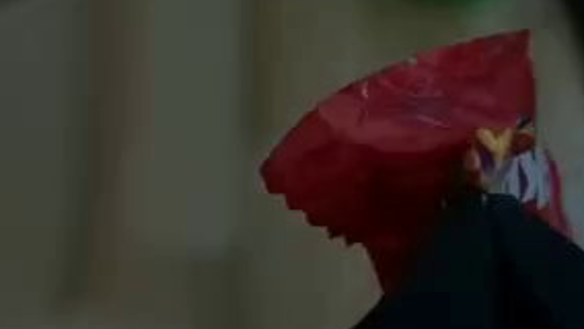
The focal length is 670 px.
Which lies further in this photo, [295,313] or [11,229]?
[295,313]

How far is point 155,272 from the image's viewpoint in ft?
0.866

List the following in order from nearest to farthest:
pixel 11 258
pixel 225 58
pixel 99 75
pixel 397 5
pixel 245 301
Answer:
pixel 11 258 → pixel 245 301 → pixel 99 75 → pixel 225 58 → pixel 397 5

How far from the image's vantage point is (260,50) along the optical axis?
0.331 m

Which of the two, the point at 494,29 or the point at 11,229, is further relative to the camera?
the point at 494,29

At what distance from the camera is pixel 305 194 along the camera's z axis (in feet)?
0.388

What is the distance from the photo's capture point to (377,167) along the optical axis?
0.113 meters

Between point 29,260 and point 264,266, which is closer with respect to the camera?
point 29,260

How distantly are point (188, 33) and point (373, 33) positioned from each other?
0.103 m

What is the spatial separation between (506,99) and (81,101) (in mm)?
205

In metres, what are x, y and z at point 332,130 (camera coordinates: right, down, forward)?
(0.007, -0.006, 0.114)

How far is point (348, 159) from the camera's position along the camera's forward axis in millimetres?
114

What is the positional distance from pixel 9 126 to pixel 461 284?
0.235 metres

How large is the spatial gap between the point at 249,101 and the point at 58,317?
0.393 feet

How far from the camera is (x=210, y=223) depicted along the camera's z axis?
11.05 inches

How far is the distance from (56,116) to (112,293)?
7.4 centimetres

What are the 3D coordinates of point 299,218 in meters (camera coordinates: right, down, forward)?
(0.004, 0.023, 0.295)

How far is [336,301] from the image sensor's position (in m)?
0.283

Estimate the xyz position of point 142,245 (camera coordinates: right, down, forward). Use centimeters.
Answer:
(-5.4, 3.0, 26.7)

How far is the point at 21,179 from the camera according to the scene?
0.863 feet

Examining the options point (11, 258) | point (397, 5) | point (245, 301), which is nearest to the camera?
point (11, 258)

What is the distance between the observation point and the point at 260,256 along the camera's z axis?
0.281 m

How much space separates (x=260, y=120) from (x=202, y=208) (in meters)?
0.052
